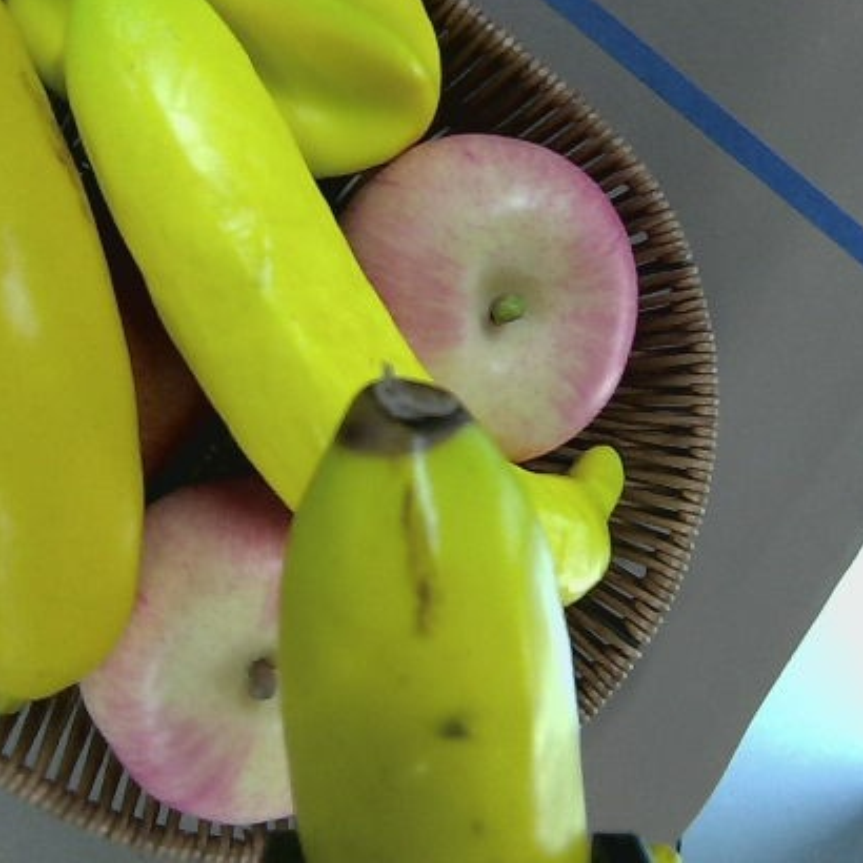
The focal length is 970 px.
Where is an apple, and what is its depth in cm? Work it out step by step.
Location: (495, 251)
Edge pixels: (419, 143), (603, 405)
Apparent size = √((603 - 419)² + (405 - 143)²) = 320 px
True size ≈ 7.6 cm
Depth = focal length · true size / apparent size = 970 · 7.6 / 320 = 23.0 cm
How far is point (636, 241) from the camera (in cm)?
27.5
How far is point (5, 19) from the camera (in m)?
0.211
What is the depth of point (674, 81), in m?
0.309
